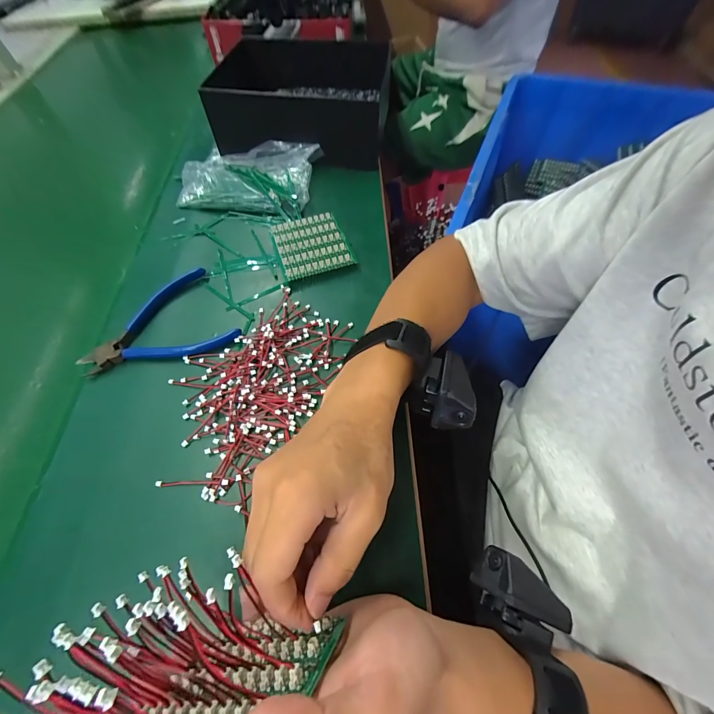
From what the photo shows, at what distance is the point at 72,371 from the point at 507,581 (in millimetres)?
403

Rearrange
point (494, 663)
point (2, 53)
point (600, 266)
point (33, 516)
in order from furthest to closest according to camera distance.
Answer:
point (2, 53)
point (33, 516)
point (600, 266)
point (494, 663)

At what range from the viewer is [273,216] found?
1.390 ft

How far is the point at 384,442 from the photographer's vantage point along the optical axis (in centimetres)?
19.7

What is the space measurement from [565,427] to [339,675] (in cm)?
26.8

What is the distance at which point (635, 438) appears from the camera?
0.253 metres

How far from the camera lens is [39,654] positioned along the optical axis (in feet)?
0.784

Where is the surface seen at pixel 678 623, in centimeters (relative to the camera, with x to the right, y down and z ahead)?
(20.6, 17.1, 21.7)

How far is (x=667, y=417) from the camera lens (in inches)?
8.47

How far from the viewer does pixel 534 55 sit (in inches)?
32.70

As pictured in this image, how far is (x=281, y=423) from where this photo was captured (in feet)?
0.944

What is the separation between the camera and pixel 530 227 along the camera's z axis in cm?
27.3

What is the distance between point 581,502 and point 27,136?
1.219 m

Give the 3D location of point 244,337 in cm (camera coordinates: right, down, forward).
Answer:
(-11.3, -2.0, 33.0)

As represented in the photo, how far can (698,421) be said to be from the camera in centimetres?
18.8

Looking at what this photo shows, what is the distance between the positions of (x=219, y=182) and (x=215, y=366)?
0.262 m

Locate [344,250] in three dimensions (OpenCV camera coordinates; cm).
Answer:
(-1.5, -12.2, 37.9)

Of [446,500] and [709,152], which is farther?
[446,500]

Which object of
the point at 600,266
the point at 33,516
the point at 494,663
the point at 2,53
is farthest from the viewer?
the point at 2,53

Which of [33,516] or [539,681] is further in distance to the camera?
[33,516]

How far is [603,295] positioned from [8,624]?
1.630 feet

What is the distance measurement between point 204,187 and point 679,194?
47.6 cm

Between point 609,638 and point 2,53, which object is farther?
point 2,53
